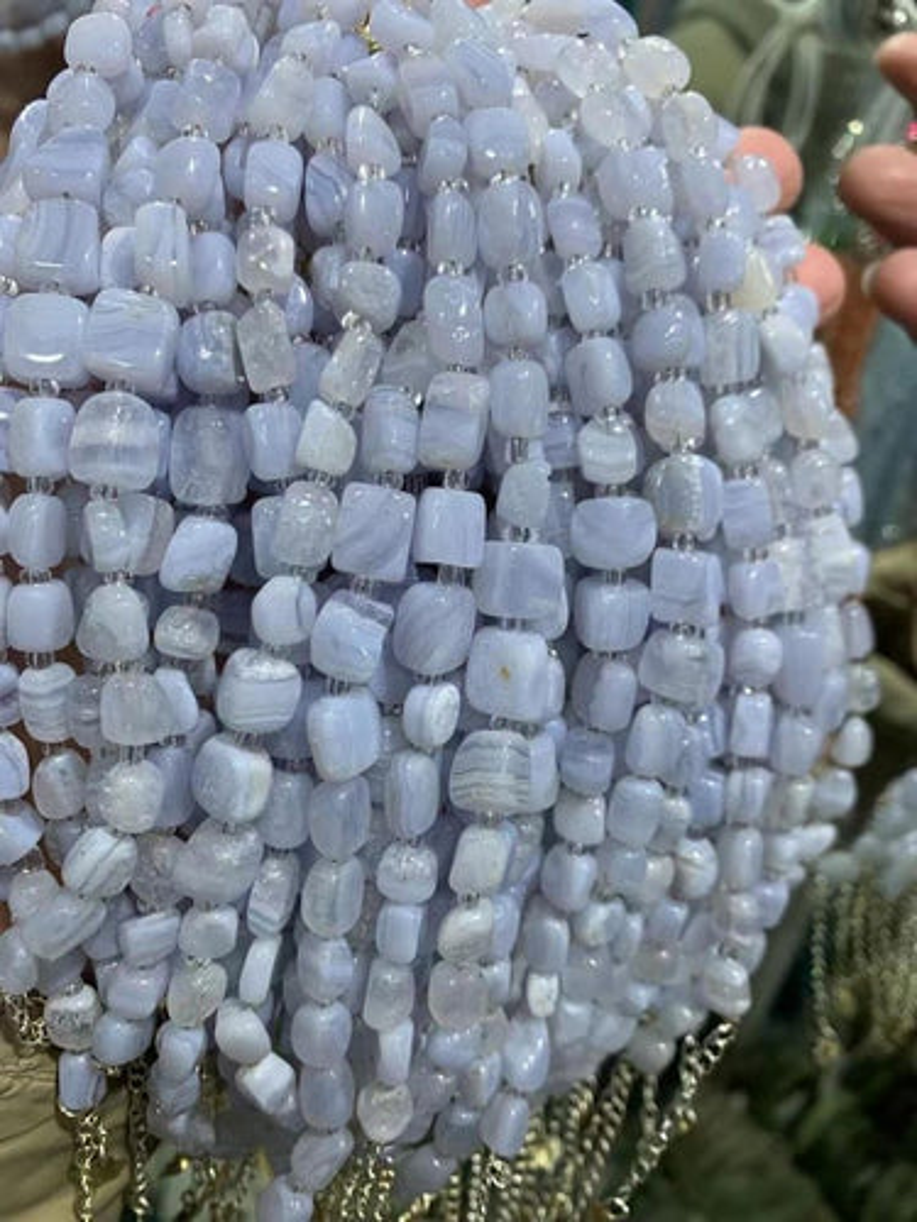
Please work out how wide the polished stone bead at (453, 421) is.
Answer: I'd say 0.7 centimeters.
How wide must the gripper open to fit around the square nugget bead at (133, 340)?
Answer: Maybe 1.1 centimeters.
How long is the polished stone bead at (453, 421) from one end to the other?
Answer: It's about 1.1 centimeters long.
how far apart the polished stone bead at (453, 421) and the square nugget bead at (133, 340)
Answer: Close to 3.7 centimeters.
